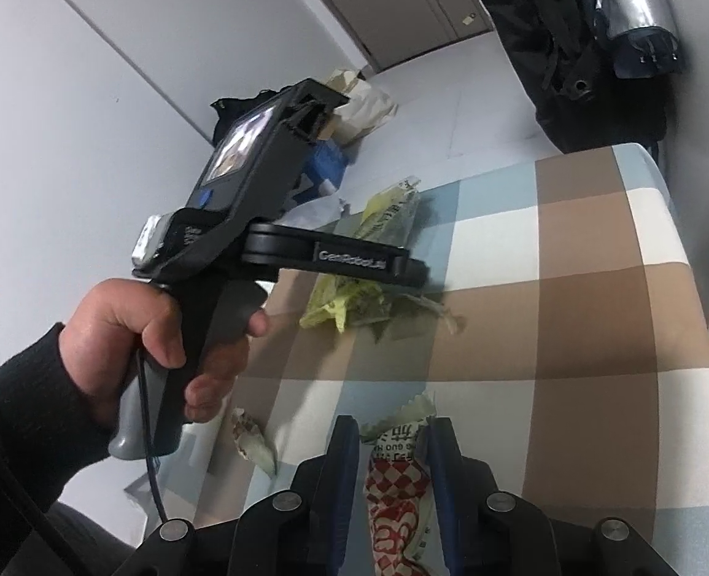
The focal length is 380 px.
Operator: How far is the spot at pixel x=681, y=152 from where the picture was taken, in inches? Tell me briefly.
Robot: Looks like 11.1 inches.
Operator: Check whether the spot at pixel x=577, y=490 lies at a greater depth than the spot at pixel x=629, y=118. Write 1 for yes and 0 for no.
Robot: 0
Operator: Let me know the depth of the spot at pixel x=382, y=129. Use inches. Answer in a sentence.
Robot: The camera is 61.6 inches from the spot at pixel x=382, y=129.
